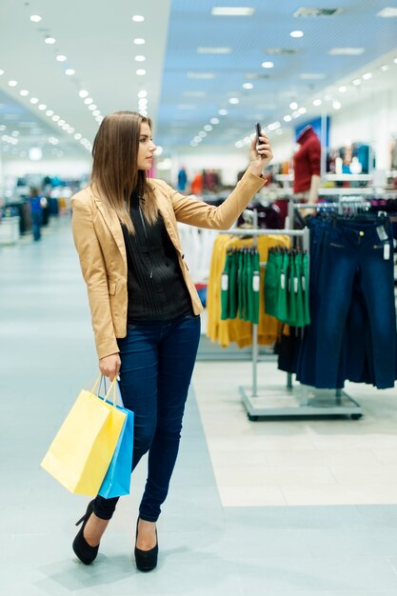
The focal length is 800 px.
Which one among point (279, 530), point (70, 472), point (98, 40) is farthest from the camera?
point (98, 40)

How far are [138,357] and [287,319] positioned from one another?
1.93m

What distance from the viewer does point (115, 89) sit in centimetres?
1767

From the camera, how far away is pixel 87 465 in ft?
8.21

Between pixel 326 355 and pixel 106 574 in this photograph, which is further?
pixel 326 355

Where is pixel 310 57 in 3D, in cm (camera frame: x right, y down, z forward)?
(187, -401, 1328)

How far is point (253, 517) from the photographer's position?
3232mm

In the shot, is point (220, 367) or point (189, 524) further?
point (220, 367)

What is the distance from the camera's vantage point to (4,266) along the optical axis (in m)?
13.1

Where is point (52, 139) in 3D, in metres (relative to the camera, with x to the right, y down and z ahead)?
(-6.74, -7.33, 36.88)

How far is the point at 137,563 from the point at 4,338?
4537mm

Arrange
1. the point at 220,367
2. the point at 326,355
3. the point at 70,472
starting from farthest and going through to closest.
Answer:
1. the point at 220,367
2. the point at 326,355
3. the point at 70,472

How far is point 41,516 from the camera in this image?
127 inches

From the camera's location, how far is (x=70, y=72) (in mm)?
15305

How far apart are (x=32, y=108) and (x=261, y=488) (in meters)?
20.1

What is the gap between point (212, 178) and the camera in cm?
2536

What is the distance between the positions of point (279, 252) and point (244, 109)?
1893cm

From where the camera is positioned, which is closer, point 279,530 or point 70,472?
point 70,472

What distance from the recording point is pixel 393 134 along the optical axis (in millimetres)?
14031

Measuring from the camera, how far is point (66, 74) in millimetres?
15633

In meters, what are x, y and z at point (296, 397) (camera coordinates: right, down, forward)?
(0.61, 0.62, 4.97)

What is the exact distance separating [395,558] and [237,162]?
128 feet

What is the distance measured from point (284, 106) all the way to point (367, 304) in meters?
18.0
